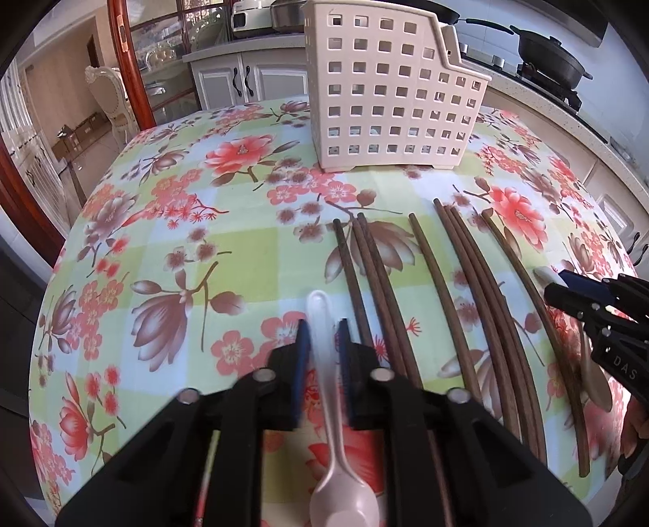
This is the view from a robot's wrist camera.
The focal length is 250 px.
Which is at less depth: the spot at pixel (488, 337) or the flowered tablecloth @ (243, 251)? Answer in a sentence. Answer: Comparing how far the spot at pixel (488, 337) and the flowered tablecloth @ (243, 251) are from the camera, the nearer is the spot at pixel (488, 337).
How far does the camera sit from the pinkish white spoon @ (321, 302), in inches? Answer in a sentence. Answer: The camera's distance to the pinkish white spoon @ (321, 302) comes out to 5.6 inches.
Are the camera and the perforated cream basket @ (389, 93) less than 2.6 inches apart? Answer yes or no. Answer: no
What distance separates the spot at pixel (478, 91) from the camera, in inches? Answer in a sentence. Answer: By my estimate, the spot at pixel (478, 91) is 5.5 inches from the camera.
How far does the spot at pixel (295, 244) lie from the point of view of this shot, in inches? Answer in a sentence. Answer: Seen from the camera, the spot at pixel (295, 244) lies at a depth of 6.5 inches.
